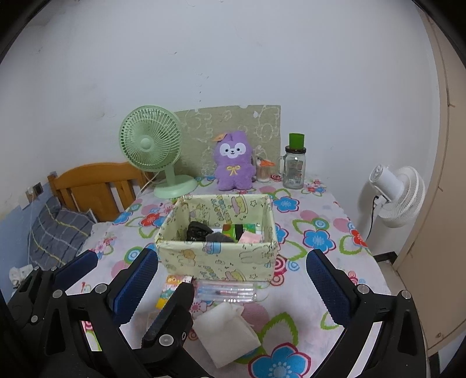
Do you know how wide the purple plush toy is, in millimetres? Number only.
125
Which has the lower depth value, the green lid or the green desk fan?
green desk fan
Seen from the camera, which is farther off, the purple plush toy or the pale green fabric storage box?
purple plush toy
